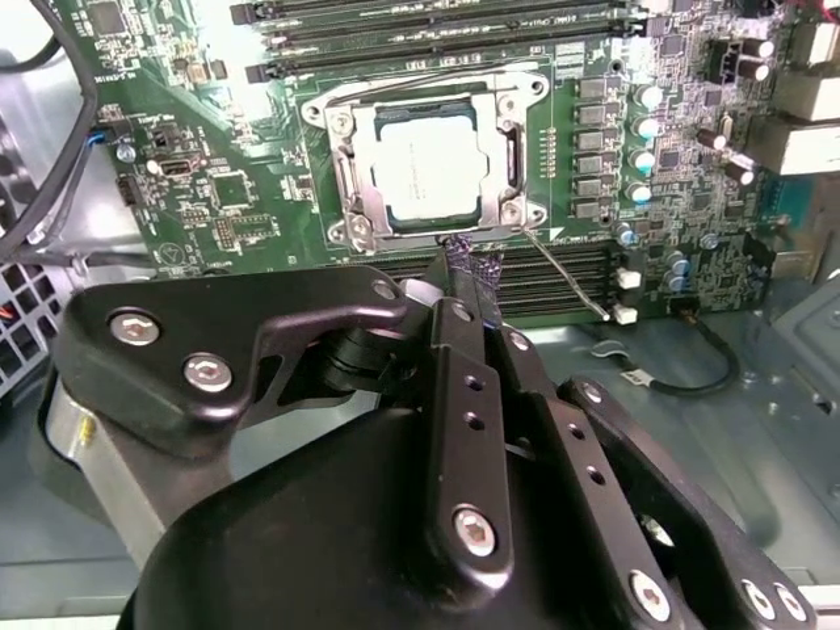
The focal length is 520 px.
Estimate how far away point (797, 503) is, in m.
0.17
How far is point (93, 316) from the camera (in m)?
0.07
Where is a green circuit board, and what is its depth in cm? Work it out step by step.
Position in the image: (234, 187)
Opposite edges: (113, 158), (721, 158)
Apparent size = 721 − 113 = 608 px
Physical size ≈ 26.8 cm
Depth = focal length × physical size / apparent size = 520 × 26.8 / 608 = 22.9 cm
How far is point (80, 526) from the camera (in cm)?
19.6
